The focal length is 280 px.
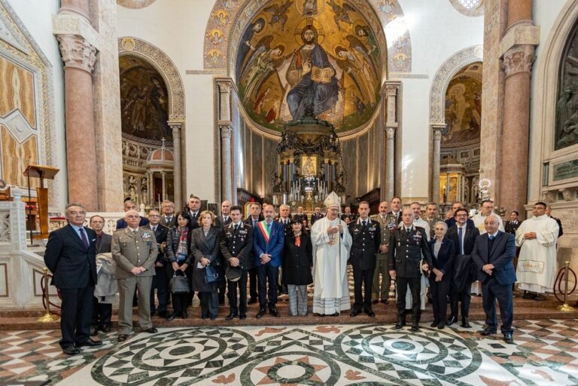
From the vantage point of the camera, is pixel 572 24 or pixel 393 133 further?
pixel 393 133

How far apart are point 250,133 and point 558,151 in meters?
15.8

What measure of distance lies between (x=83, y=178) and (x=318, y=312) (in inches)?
250

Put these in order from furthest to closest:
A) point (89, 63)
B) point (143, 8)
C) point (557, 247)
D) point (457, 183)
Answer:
point (457, 183)
point (143, 8)
point (89, 63)
point (557, 247)

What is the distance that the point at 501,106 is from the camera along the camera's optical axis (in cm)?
706

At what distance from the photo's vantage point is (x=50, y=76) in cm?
643

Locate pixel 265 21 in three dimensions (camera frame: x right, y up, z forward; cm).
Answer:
(-129, 933, 1510)

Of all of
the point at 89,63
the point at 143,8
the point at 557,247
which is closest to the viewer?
the point at 557,247

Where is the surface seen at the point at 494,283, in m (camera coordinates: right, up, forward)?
(2.96, -1.29, 3.98)

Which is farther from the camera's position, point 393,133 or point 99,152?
point 393,133

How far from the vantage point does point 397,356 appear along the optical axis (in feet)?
11.6

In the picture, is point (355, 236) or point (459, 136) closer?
point (355, 236)

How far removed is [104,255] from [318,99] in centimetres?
1964

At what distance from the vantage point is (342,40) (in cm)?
1705

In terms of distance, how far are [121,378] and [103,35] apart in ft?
26.3

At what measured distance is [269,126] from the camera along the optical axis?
70.4ft

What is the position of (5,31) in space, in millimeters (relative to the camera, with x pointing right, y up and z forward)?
(-5726, 3262, 5602)

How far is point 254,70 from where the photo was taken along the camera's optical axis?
57.4ft

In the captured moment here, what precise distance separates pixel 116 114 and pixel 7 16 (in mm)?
2666

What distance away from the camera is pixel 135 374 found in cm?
319

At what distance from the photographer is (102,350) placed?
372 cm

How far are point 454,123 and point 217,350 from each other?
20448 millimetres

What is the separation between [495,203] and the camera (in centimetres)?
704
